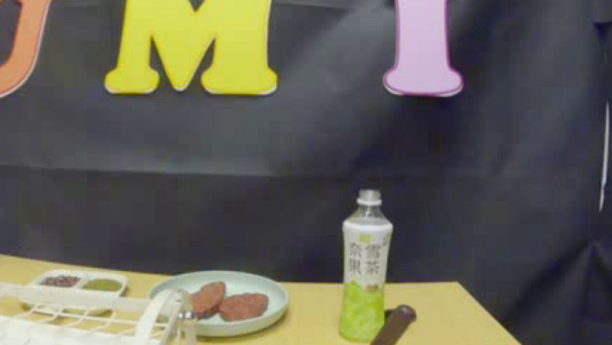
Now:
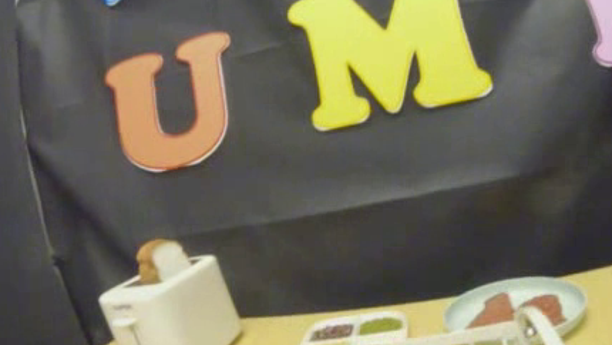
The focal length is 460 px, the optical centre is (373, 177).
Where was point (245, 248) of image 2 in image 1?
[17, 188]
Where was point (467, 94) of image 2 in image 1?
[250, 89]
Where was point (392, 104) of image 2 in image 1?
[179, 82]
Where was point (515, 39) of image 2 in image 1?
[315, 48]
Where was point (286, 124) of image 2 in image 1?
[84, 80]
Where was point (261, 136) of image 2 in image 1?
[59, 85]
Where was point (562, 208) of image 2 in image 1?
[313, 220]
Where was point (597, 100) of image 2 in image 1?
[374, 124]
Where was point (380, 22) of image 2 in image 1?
[194, 3]
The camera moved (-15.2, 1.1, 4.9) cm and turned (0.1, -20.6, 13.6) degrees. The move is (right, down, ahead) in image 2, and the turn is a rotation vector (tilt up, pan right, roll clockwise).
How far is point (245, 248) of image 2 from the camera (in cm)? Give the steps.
Match in image 1: (17, 188)
Lens distortion: too large to triangulate
Estimated depth ≈ 92.6 cm
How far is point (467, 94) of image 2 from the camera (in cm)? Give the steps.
Match in image 1: (250, 89)
Lens distortion: too large to triangulate
Estimated depth ≈ 85.1 cm
